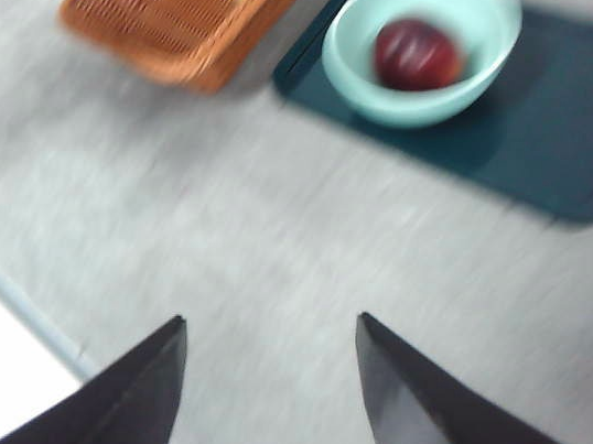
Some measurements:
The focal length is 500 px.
Question: Which side of the frame, left or right, holds the plum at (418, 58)?
Answer: Right.

Question: If I poke the plum on its left side, will it slide toward the centre of the photo?
Answer: No.

